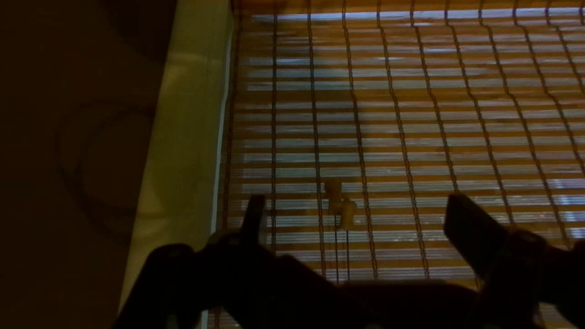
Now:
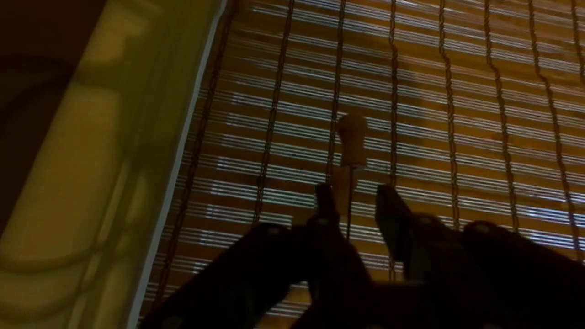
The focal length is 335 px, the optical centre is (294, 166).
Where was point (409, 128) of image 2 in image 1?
[373, 155]
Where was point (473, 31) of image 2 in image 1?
[413, 70]
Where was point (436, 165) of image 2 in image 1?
[396, 179]
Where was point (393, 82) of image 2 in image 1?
[356, 124]
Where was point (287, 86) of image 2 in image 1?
[281, 142]
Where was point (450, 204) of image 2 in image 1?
[410, 205]
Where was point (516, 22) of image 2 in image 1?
[447, 56]
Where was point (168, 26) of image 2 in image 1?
[194, 122]
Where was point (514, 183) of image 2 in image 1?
[457, 182]
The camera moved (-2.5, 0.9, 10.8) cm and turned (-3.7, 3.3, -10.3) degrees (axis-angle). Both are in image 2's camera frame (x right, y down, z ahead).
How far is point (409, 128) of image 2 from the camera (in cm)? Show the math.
Same point in image 1: (373, 155)
Lens distortion: small
Without the rotation = (373, 155) rotated by (3.7, -3.3, 10.3) degrees = (356, 146)
Disparity in x = 356 - 409 = -53 px
Pixels from centre = 356 - 294 = 62 px
Depth = (focal length · move right - pixels from centre · move ahead) / disparity = (335 · (-2.5) - 62 · 10.8) / (-53) = (-837.5 - 669.6) / (-53) = -1507.1 / (-53) = 28.4 cm
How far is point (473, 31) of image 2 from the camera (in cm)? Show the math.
Same point in image 1: (413, 70)
Lens distortion: small
Without the rotation = (413, 70) rotated by (3.7, -3.3, 10.3) degrees = (411, 70)
Disparity in x = 411 - 473 = -62 px
Pixels from centre = 411 - 294 = 117 px
Depth = (focal length · move right - pixels from centre · move ahead) / disparity = (335 · (-2.5) - 117 · 10.8) / (-62) = (-837.5 - 1263.6) / (-62) = -2101.1 / (-62) = 33.9 cm
